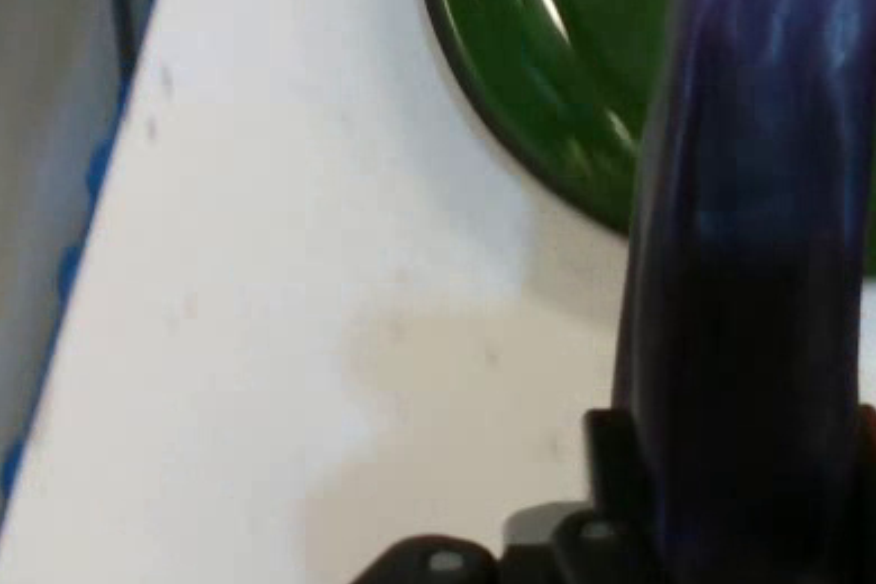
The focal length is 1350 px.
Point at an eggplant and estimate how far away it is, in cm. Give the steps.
Position in the image: (737, 360)
Edges: (644, 137), (869, 163)
Size in pixels = sqrt((869 - 644)^2 + (163 - 137)^2) = 226 px
Real size: about 2.8 cm
Depth = focal length * real size / size in pixels = 1350 * 2.8 / 226 = 16.7 cm
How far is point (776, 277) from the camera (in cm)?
16.2
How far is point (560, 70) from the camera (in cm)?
38.0
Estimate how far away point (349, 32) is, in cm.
40.8
